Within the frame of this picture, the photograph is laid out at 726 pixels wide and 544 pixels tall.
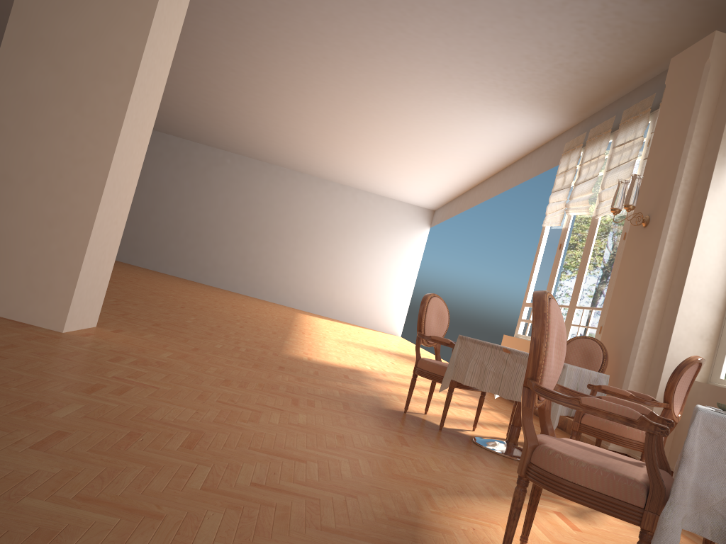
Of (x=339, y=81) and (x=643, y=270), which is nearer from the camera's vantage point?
(x=643, y=270)

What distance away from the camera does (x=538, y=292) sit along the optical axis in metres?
2.19

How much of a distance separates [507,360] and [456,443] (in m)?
0.63

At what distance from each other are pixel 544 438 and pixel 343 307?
16.9m

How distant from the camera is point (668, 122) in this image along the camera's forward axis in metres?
5.18

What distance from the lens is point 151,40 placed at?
431 centimetres

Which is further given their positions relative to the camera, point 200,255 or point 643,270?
point 200,255

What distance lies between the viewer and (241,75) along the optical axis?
36.2ft

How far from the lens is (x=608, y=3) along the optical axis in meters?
5.85

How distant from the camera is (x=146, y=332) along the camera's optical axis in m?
5.24

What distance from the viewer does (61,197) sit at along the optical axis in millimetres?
4176

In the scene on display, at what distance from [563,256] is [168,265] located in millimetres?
13457

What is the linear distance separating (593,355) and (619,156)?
3.09 metres

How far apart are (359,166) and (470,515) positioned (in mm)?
13824

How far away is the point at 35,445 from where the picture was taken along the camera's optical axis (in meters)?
2.02

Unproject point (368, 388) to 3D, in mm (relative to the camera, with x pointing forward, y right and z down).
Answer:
(5516, 47, 956)

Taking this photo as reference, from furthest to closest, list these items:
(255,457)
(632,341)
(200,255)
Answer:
(200,255) > (632,341) > (255,457)

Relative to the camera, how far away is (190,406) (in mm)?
3085

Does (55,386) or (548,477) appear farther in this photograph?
(55,386)

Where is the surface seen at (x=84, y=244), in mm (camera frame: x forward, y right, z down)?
(4184, -1852, -233)

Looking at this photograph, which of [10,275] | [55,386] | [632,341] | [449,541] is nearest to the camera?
[449,541]

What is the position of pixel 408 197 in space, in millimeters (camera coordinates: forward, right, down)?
(18330, 1313, -2383)

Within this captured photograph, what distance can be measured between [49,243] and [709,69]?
196 inches
